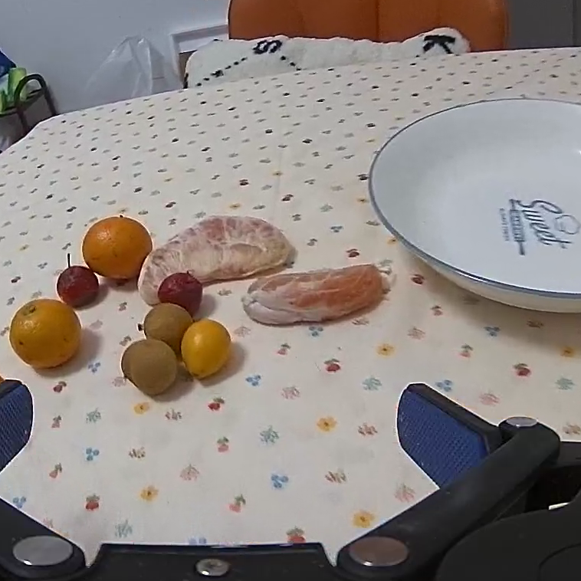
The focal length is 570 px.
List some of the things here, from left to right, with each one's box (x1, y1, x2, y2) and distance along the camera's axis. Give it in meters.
- orange fruit: [9, 299, 81, 369], 0.288 m
- red cherry: [56, 264, 100, 307], 0.337 m
- orange fruit: [82, 216, 153, 281], 0.336 m
- white plastic bag: [84, 37, 182, 107], 1.648 m
- brown kiwi fruit: [121, 338, 178, 396], 0.263 m
- brown kiwi fruit: [143, 304, 193, 355], 0.280 m
- red cherry: [158, 272, 203, 317], 0.304 m
- orange fruit: [181, 320, 231, 379], 0.267 m

